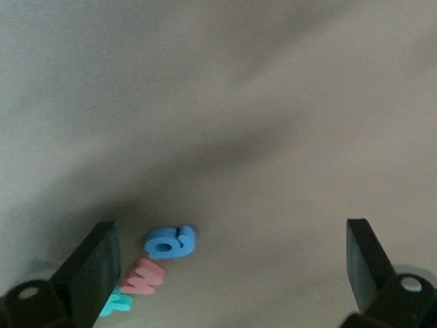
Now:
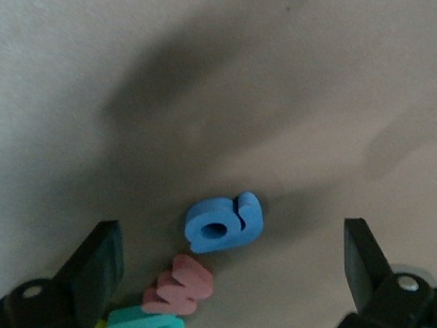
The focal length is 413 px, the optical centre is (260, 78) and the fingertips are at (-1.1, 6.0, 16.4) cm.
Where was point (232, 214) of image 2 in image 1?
[174, 239]
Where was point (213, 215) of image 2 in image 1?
[163, 238]
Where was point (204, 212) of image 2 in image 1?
[158, 236]
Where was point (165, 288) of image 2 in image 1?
[132, 278]
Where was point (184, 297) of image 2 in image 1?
[145, 284]
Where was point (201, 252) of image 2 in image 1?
[155, 259]
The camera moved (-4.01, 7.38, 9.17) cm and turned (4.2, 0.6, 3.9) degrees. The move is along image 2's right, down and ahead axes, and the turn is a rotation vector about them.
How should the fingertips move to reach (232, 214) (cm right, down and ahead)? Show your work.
In image 1: (174, 239)
Lens distortion: small
With the camera's turn undone = (174, 239) rotated by (-4.2, -0.6, -3.9) degrees = (179, 281)
Parallax in y = 281 - 214 = 67 px
Pixels from centre = 281 - 78 = 203 px
Depth = (focal length · move down - pixels from centre · move ahead) / parallax = (413 · 7.38 - 203 · 9.17) / 67 = (3047.94 - 1861.51) / 67 = 1186.43 / 67 = 17.7 cm
Right of the camera = (x - centre x) · depth / focal length = (232 - 260) · 17.7 / 413 = -1.2 cm
Down from the camera = (y - centre y) · depth / focal length = (214 - 78) · 17.7 / 413 = 5.8 cm
From the fingertips = (right, down, depth) - fingertips = (-1.2, 5.8, 17.7) - (-1.1, 6.0, 16.4) = (-0.1, -0.2, 1.3) cm
If I closed now, would that point be between the fingertips? maybe
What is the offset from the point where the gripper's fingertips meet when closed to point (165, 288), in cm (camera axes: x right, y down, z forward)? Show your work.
In image 1: (132, 278)
Lens distortion: small, but there's too little parallax to triangulate reliably
Depth ≈ 18.7 cm
Right of the camera = (x - centre x) · depth / focal length = (165 - 260) · 18.7 / 413 = -4.3 cm
Down from the camera = (y - centre y) · depth / focal length = (288 - 78) · 18.7 / 413 = 9.5 cm
From the fingertips = (right, down, depth) - fingertips = (-4.3, 9.5, 18.7) - (-1.1, 6.0, 16.4) = (-3.2, 3.5, 2.3) cm
If I closed now, would that point be between the fingertips? no
